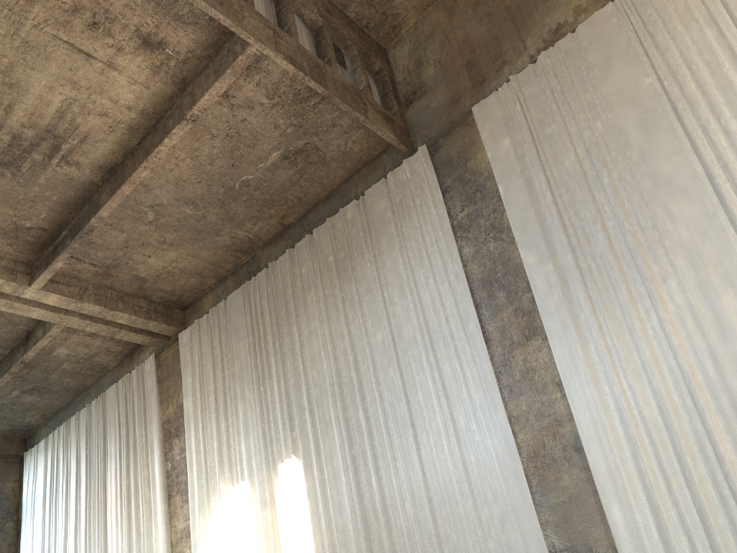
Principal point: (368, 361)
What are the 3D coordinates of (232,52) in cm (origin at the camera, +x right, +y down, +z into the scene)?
(-196, -446, 913)

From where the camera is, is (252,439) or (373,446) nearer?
(373,446)

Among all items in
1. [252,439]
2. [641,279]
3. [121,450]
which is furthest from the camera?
[121,450]

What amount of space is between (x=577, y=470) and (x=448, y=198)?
5.01m

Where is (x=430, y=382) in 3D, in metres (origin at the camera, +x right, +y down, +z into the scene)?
(0.96, 0.32, 9.89)

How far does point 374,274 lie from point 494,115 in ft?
10.6

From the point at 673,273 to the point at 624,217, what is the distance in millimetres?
1027

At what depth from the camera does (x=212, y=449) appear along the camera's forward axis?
13.4m

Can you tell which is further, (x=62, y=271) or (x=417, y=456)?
(x=62, y=271)

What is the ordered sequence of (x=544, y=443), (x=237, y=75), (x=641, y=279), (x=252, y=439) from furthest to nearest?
1. (x=252, y=439)
2. (x=237, y=75)
3. (x=544, y=443)
4. (x=641, y=279)

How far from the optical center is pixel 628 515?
7500 millimetres

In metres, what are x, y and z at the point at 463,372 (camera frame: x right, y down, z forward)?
(1.43, 0.16, 9.53)

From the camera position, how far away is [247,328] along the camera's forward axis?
13.4 m

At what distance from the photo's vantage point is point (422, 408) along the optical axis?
9898 mm

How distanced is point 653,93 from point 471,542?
21.4 feet

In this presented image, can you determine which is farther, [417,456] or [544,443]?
[417,456]

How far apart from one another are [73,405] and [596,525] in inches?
626

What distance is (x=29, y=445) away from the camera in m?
20.4

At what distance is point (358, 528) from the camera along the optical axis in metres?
10.3

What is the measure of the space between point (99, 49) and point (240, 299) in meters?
5.77

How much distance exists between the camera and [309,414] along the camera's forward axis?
11535 millimetres

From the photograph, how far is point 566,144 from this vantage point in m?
9.09

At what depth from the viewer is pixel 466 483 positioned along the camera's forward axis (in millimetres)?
9010
